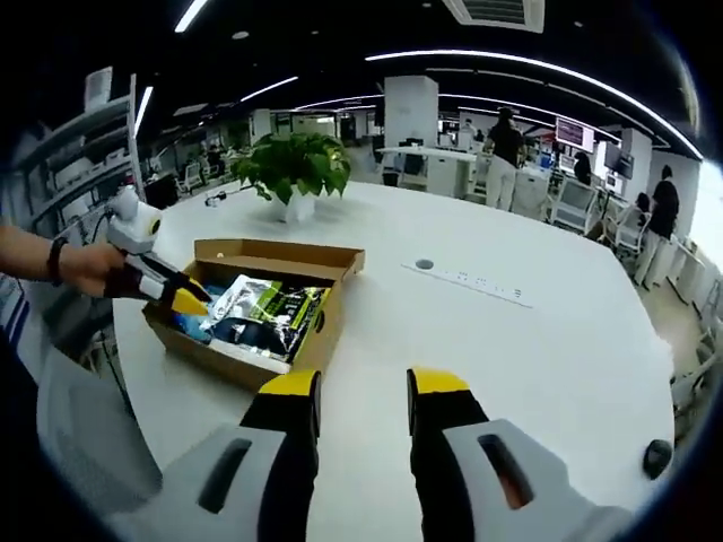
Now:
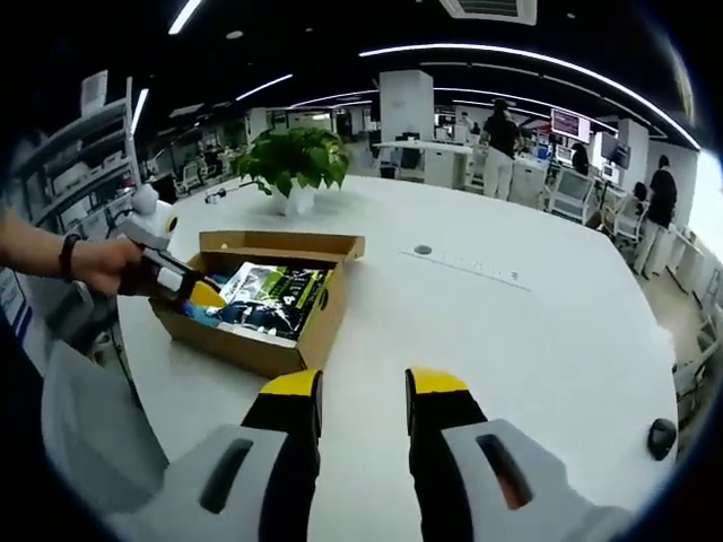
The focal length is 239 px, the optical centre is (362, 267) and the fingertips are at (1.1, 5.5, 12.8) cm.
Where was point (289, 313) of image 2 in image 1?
[284, 333]
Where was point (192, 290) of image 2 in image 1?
[174, 299]
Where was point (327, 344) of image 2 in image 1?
[322, 365]
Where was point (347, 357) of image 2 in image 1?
[344, 375]
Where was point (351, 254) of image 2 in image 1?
[350, 270]
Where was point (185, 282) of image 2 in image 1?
[166, 291]
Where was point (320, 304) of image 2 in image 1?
[315, 326]
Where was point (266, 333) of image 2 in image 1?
[259, 354]
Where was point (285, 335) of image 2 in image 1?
[279, 358]
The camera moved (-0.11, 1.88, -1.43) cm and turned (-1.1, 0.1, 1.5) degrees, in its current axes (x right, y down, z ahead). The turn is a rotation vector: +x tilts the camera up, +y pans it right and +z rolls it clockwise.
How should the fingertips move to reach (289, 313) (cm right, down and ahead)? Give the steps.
Match in image 1: (284, 333)
Lens distortion: too large to triangulate
Estimated depth ≈ 27.5 cm
Right of the camera ≈ -8.8 cm
Down from the camera ≈ 5.6 cm
Offset = (right, down, depth) - fingertips = (-8.8, 5.6, 27.5) - (1.1, 5.5, 12.8) = (-9.9, 0.1, 14.7) cm
If I closed now, would that point be between the fingertips? no
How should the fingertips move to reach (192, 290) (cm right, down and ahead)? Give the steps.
Match in image 1: (174, 299)
Lens distortion: too large to triangulate
Estimated depth ≈ 25.1 cm
Right of the camera ≈ -22.0 cm
Down from the camera ≈ 3.1 cm
Offset = (right, down, depth) - fingertips = (-22.0, 3.1, 25.1) - (1.1, 5.5, 12.8) = (-23.1, -2.4, 12.3) cm
If I closed now, would that point be between the fingertips? no
